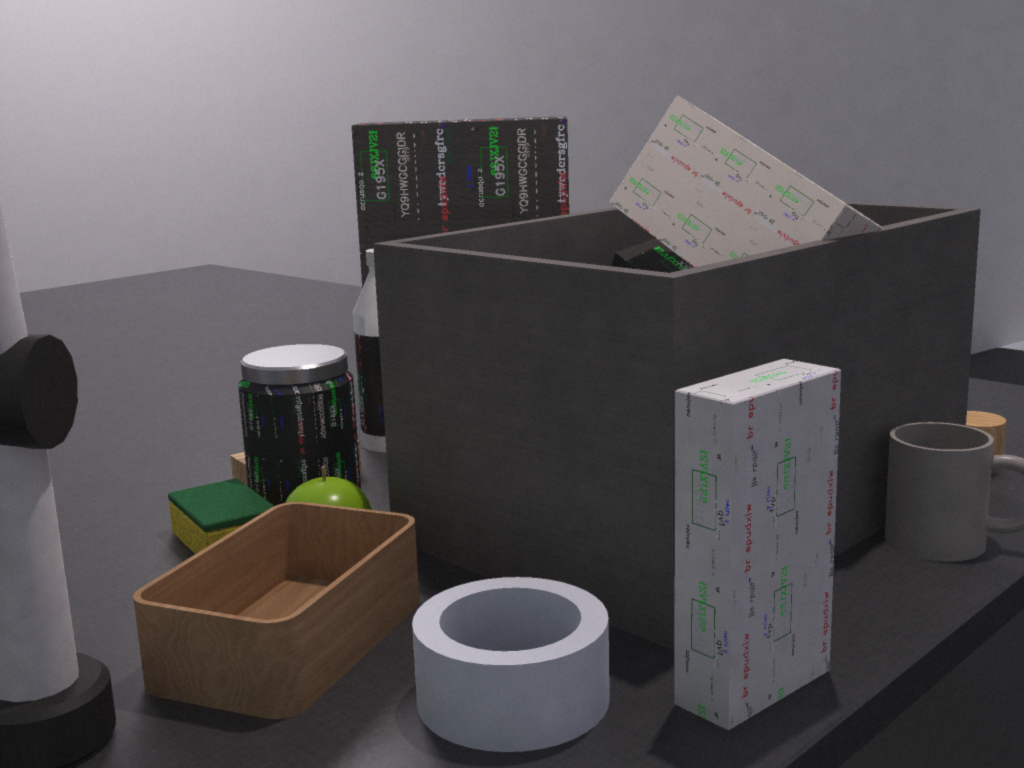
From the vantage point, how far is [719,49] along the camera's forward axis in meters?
3.941

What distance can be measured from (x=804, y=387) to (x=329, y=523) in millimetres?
341

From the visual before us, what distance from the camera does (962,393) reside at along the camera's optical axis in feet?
2.987

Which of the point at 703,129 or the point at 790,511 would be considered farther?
the point at 703,129

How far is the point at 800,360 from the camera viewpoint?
730 mm

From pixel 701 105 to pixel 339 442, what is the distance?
10.812 feet

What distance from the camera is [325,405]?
34.67 inches

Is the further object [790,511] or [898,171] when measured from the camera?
[898,171]

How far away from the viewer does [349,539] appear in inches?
30.32

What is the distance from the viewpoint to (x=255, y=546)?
751 millimetres

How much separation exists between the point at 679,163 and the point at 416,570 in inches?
13.25

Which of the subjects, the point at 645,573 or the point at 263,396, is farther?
the point at 263,396

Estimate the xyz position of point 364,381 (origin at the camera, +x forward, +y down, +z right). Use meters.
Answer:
(1.058, -0.002, -0.135)

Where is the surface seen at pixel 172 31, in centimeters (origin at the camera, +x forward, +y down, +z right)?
(288.6, -87.7, -84.5)

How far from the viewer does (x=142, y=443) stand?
3.672 feet

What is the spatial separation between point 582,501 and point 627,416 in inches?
2.78

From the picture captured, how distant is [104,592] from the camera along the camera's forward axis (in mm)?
785
